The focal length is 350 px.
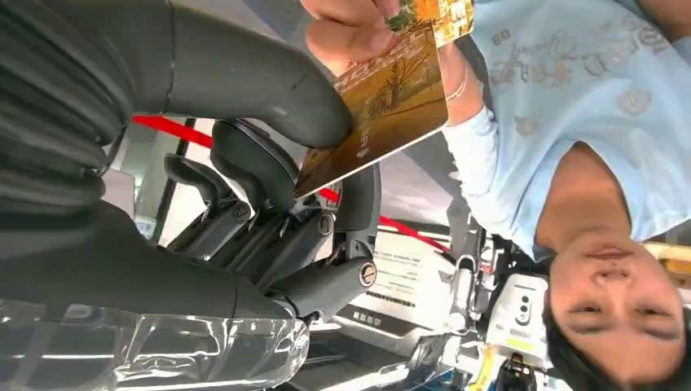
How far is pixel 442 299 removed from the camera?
14.251ft

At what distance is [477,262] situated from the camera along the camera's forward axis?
5.184 feet

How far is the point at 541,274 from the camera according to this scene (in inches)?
56.14

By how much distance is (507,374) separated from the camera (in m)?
1.370
